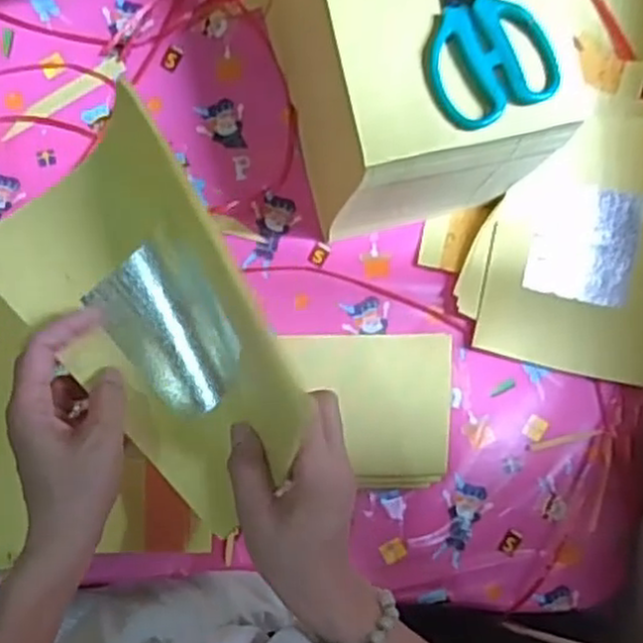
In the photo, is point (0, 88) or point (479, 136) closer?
point (479, 136)

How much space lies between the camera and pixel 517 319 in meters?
0.71

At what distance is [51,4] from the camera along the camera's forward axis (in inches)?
26.86

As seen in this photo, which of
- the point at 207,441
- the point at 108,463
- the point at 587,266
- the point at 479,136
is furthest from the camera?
the point at 587,266

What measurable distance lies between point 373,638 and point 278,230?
39.2 centimetres

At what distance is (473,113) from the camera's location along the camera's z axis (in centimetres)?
56.2

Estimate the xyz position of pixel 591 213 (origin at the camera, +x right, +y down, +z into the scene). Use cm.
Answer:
(23.4, -8.9, 73.6)

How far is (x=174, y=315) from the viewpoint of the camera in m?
0.44

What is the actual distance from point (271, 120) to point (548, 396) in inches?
13.93

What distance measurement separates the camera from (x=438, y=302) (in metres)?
0.70

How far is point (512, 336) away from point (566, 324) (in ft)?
0.17

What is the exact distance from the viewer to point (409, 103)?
0.55 m

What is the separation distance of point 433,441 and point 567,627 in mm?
245

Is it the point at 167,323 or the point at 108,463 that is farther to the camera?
the point at 167,323

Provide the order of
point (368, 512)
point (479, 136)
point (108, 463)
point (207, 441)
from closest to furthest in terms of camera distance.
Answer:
point (108, 463) → point (207, 441) → point (479, 136) → point (368, 512)

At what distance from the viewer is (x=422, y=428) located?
60.4 cm

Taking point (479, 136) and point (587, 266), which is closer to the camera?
point (479, 136)

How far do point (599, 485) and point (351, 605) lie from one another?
1.190ft

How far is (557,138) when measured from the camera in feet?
1.97

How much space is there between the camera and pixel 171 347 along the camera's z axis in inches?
17.30

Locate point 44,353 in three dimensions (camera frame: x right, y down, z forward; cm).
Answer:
(-15.5, 1.7, 39.2)

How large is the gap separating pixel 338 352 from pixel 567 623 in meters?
0.34

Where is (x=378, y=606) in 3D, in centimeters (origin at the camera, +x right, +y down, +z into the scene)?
(3.4, 16.7, 42.0)
